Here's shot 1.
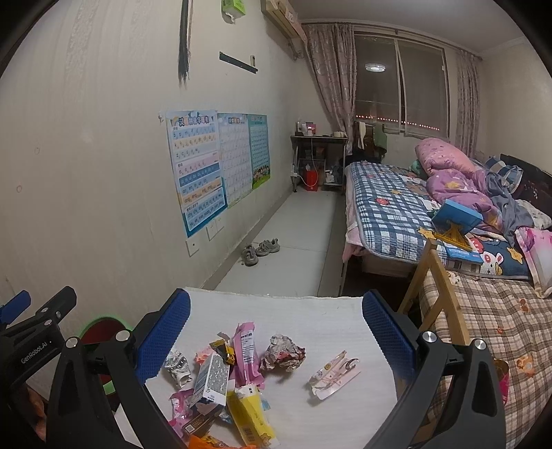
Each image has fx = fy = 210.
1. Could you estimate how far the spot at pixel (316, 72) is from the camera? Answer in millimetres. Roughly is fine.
around 2177 millimetres
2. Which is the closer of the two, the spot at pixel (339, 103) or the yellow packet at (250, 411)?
the yellow packet at (250, 411)
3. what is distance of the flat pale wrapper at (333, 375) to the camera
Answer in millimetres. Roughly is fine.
around 328 millimetres
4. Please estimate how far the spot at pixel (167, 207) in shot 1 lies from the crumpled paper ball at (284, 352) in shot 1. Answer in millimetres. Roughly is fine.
around 736 millimetres
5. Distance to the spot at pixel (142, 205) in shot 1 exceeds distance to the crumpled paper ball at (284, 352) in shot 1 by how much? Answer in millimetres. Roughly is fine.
around 338 millimetres
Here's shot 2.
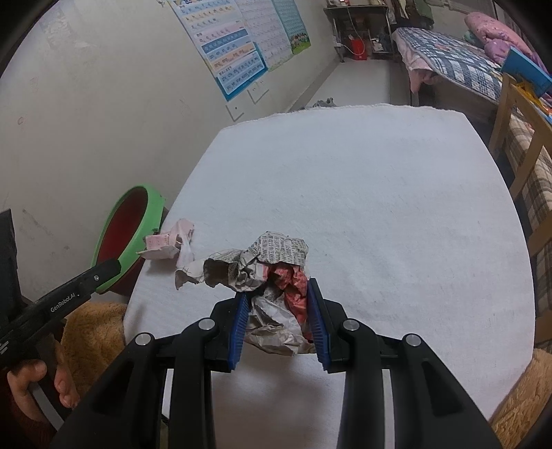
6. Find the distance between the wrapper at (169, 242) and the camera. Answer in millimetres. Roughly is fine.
around 267 millimetres
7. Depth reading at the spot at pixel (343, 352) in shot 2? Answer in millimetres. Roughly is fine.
around 65 millimetres
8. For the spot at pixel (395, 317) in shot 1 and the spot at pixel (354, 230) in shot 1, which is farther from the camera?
the spot at pixel (354, 230) in shot 1
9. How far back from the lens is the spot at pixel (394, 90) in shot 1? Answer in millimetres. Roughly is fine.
around 2051 millimetres
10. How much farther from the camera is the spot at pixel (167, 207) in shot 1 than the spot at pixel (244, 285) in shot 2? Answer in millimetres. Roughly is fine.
699 millimetres
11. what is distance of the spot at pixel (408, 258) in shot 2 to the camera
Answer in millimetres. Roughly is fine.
around 175 millimetres
